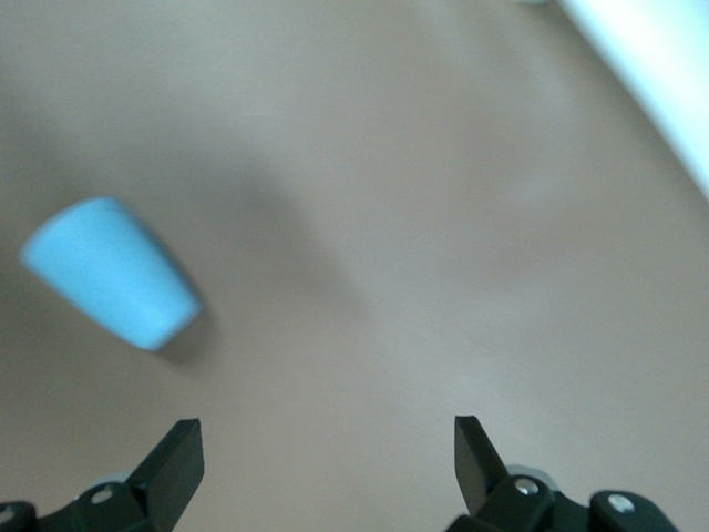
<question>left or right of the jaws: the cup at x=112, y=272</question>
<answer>left</answer>
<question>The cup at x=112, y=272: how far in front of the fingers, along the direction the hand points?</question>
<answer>14.3 cm</answer>
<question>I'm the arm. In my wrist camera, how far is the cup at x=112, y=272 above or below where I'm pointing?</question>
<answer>up: 4.1 cm</answer>
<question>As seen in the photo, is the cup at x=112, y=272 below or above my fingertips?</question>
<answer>above</answer>
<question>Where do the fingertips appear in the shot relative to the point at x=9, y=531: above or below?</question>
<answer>above</answer>
